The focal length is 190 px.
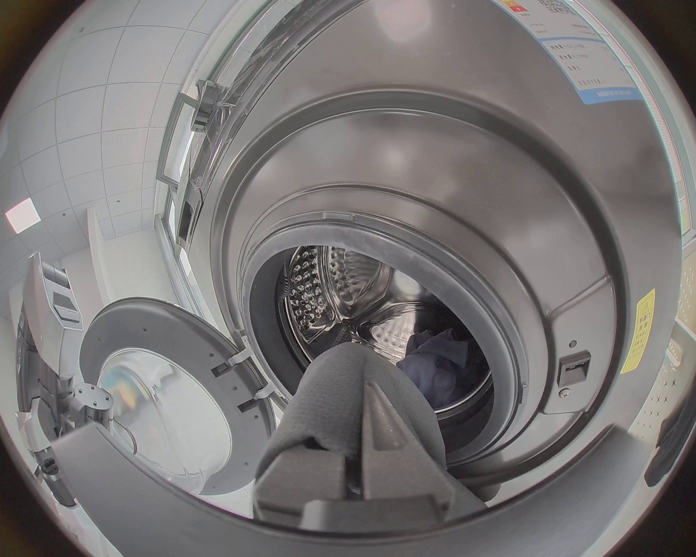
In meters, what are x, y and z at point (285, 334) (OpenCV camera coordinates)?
(-0.106, 0.096, 0.303)

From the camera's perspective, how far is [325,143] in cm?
9.8

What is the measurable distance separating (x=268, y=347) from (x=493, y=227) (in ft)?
0.977

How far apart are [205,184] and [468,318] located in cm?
27.8

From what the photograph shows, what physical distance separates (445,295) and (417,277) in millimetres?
17

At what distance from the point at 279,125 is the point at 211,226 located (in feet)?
0.530

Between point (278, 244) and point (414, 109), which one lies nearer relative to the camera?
point (414, 109)

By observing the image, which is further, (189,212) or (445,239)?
(189,212)

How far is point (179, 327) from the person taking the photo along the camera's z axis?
0.227m

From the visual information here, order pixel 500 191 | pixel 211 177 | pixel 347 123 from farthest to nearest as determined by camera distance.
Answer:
pixel 211 177
pixel 347 123
pixel 500 191

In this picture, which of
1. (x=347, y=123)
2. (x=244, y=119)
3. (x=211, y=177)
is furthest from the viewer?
(x=211, y=177)

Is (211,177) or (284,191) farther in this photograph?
(211,177)

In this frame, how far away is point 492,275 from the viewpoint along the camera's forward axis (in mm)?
80

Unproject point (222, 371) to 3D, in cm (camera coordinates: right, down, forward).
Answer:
(-20.2, 15.1, 24.6)

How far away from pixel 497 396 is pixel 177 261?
159.85 inches

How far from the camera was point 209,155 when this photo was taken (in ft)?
0.484

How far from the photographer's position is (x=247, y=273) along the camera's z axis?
0.188 meters

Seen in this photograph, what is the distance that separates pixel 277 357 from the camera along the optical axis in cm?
27.3

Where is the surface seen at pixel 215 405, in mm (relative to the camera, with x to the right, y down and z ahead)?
(-223, 215, 235)

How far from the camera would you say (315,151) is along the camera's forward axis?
104 millimetres

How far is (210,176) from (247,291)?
137mm

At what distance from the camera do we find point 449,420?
0.185 meters

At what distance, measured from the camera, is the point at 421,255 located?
0.092 meters
